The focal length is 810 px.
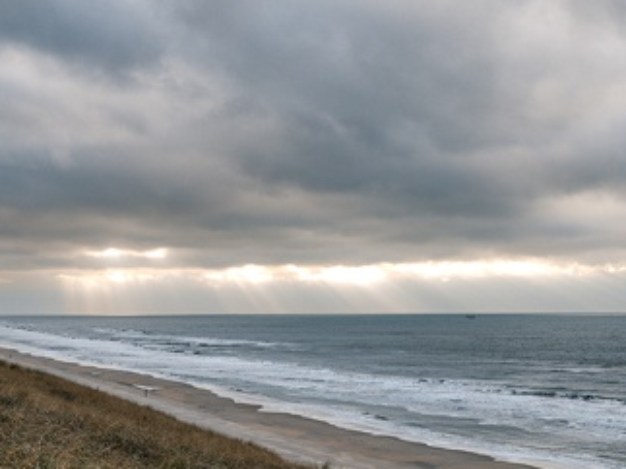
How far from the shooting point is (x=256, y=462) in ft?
55.2

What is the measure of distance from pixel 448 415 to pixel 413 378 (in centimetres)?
2222

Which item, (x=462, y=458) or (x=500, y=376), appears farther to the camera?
(x=500, y=376)

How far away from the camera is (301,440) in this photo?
2888 cm

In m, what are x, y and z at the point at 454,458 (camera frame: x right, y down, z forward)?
(4.67, 7.39, 26.20)

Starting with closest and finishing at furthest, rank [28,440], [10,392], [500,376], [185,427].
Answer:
[28,440], [10,392], [185,427], [500,376]

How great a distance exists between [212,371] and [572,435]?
122 feet

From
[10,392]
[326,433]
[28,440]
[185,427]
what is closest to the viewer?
[28,440]

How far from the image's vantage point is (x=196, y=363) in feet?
242

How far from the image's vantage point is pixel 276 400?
1723 inches

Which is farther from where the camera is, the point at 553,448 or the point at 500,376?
the point at 500,376

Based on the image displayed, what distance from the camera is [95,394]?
103 feet

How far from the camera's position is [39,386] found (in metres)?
30.3

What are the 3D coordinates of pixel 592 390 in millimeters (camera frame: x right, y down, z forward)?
(18042, 10120, 51014)

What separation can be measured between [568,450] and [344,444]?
320 inches

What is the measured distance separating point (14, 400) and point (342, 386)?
35990 mm

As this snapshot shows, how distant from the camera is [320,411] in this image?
38.6 m

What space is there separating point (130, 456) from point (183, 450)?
2.59 metres

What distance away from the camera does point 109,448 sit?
1311 centimetres

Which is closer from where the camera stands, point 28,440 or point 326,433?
point 28,440

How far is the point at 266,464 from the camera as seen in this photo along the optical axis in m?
16.9

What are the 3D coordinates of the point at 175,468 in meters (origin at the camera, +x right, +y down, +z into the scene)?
(-2.15, 3.71, 12.90)

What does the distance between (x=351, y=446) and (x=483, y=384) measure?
2899cm
